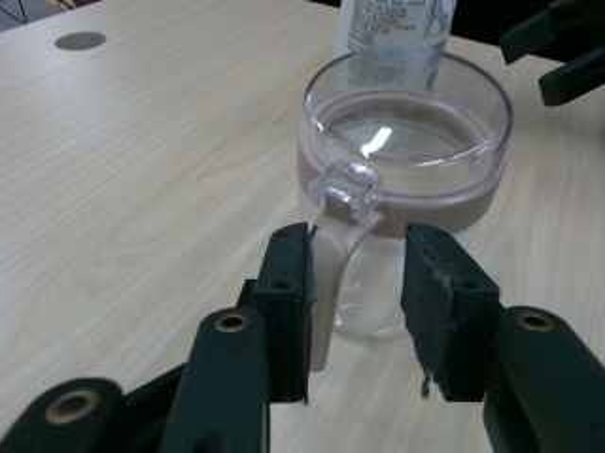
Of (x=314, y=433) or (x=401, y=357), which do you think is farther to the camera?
(x=401, y=357)

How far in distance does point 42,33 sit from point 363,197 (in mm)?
477

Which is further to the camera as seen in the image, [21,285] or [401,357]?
[21,285]

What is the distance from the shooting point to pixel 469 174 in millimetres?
138

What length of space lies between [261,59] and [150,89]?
0.114 meters

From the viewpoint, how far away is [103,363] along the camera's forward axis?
19.2cm

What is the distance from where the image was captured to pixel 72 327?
0.671ft

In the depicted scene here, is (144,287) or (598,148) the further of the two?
(598,148)

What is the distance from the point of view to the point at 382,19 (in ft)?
0.754

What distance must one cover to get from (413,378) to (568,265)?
0.406 feet

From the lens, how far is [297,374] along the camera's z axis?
0.253 ft

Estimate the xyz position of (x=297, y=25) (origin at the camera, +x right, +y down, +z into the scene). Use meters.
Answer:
(-0.005, -0.237, 0.482)

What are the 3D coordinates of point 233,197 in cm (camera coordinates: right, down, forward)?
(-4.4, -1.9, 27.1)

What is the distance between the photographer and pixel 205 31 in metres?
0.464

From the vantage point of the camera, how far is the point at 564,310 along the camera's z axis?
210mm

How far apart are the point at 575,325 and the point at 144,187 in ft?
0.876

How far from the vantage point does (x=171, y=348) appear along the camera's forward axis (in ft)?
0.648

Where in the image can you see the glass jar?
[407,150]
